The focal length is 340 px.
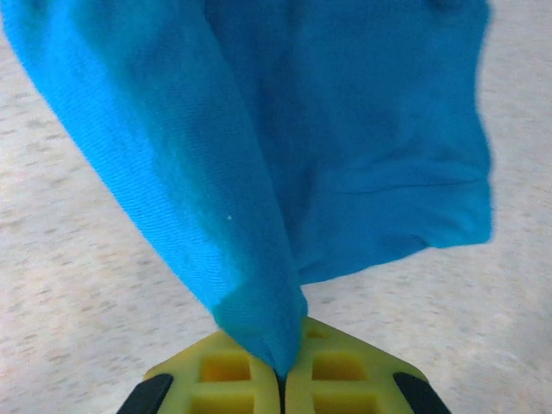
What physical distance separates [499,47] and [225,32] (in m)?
0.250

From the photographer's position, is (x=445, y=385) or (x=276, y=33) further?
(x=445, y=385)

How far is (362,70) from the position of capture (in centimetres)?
24.3

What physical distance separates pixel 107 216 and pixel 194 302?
7.4 centimetres

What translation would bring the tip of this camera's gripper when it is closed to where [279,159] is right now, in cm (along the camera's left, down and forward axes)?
(0.0, -6.8, 13.3)

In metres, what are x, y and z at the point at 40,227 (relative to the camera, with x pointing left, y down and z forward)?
(0.127, 0.009, 0.179)

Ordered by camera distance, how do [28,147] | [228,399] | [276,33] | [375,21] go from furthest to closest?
[375,21]
[276,33]
[28,147]
[228,399]

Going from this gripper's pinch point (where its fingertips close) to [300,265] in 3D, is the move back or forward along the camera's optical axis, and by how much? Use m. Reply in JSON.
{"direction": "forward", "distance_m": 0.143}

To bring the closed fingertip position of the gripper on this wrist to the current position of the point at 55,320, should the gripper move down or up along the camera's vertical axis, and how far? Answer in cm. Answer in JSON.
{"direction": "down", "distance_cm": 2.6}

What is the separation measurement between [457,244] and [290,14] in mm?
230

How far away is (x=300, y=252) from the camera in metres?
0.235

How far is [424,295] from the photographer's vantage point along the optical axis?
28.7 centimetres

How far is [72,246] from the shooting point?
186mm

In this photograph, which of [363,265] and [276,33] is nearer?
[276,33]

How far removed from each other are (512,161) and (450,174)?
90mm

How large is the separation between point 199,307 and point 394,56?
0.228m

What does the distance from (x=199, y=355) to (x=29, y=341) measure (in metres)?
0.168

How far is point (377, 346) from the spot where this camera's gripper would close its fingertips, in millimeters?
210

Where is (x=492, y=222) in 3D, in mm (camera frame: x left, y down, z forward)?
(-197, 11, 307)

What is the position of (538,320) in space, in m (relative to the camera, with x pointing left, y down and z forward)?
(-0.274, 0.115, 0.350)

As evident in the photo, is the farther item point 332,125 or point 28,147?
point 332,125

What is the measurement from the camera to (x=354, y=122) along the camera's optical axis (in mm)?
244

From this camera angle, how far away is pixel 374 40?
24.4cm

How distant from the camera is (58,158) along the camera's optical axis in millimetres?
180

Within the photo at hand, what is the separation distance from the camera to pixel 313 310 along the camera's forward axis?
247 millimetres

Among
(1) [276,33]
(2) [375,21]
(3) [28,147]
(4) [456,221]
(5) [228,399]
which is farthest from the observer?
(4) [456,221]

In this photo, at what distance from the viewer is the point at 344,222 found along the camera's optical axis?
24.8cm
